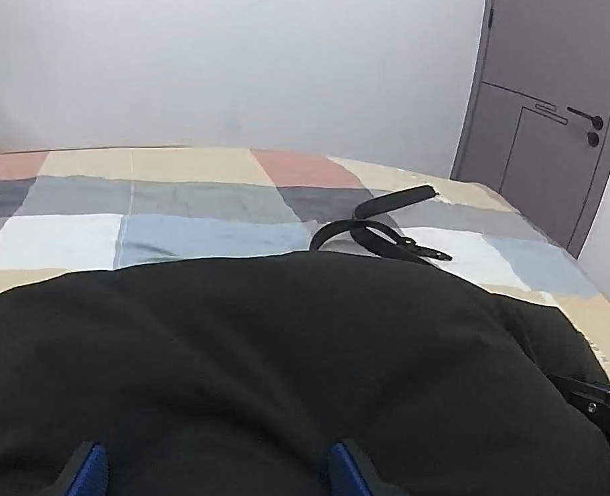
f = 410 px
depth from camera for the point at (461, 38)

1.709m

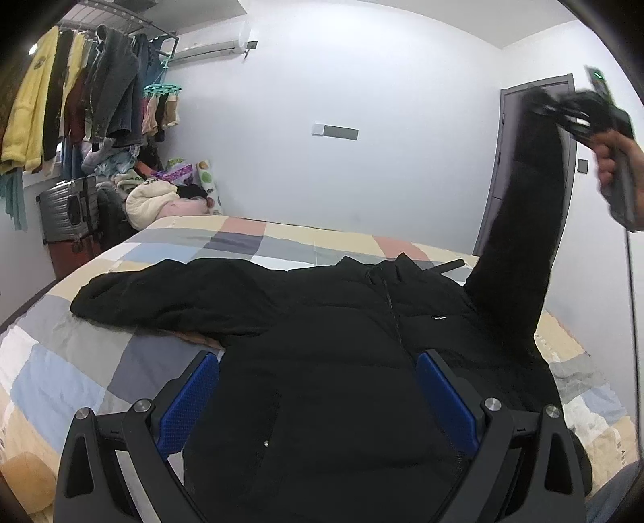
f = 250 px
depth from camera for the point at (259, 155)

1.707m

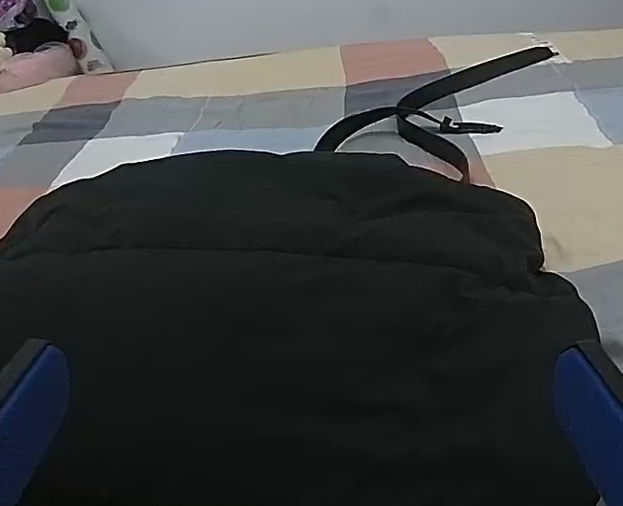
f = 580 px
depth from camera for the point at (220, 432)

0.274m

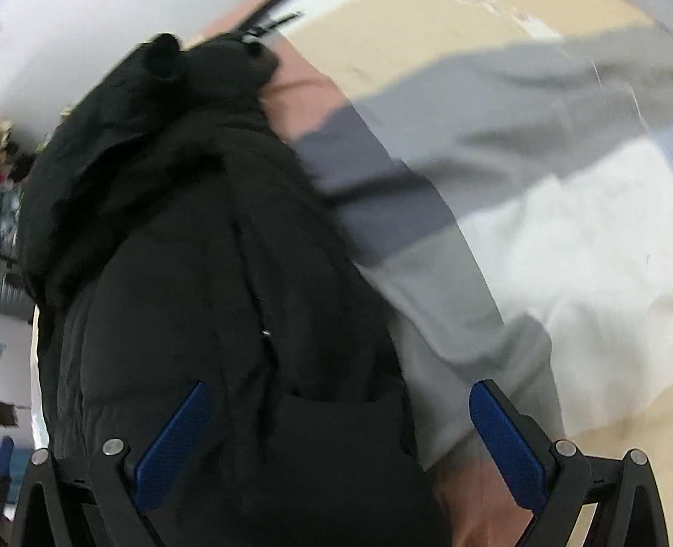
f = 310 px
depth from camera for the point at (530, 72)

0.162m

